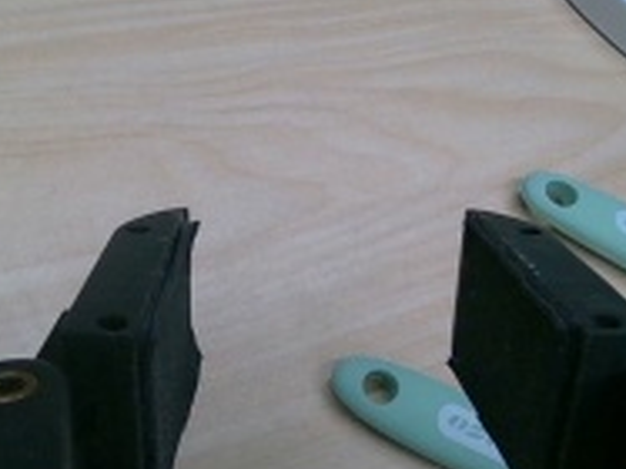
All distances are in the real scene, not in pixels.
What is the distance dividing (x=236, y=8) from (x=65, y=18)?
44 mm

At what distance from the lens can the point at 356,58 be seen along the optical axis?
0.645 ft

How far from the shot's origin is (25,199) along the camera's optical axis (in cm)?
15.3

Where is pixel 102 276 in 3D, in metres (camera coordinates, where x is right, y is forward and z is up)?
(-0.026, 0.087, -0.005)

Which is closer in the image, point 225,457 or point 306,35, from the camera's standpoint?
point 225,457

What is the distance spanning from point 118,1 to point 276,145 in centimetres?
5.8

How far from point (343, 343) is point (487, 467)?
0.037 m

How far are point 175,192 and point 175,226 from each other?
0.062 m

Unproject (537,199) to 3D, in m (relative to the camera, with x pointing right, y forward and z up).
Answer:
(0.053, 0.177, 0.008)

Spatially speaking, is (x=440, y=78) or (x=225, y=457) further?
(x=440, y=78)

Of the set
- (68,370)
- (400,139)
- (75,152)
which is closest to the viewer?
(68,370)

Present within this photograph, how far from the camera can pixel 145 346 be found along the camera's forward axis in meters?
0.077

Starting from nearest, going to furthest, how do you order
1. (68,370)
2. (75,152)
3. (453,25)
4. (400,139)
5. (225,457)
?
1. (68,370)
2. (225,457)
3. (75,152)
4. (400,139)
5. (453,25)

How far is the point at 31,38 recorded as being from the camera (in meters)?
0.176

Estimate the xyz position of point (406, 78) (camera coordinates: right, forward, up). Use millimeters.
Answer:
(25, 197, 41)

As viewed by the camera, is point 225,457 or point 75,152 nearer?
point 225,457

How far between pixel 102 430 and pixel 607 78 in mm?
188

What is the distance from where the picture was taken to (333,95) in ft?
0.617

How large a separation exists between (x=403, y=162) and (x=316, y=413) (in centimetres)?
6.9

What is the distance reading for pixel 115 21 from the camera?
7.26 inches

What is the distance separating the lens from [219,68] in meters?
0.184

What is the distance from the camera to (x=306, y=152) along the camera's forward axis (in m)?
0.176

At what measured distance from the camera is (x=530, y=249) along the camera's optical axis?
97 millimetres
